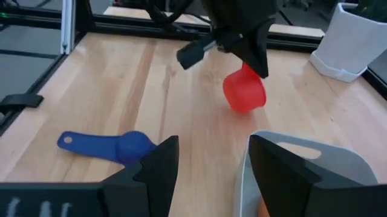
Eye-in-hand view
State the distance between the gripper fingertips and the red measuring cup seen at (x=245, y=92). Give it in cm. 22cm
